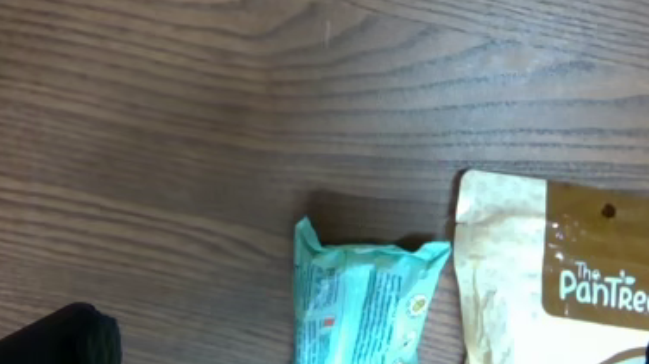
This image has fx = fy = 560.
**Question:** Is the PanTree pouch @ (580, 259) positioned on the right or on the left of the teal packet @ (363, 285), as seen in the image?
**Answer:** Right.

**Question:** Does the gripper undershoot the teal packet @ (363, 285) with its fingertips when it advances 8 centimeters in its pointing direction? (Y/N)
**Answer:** Y.

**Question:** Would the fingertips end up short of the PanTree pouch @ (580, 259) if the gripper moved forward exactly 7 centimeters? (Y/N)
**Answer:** Y.

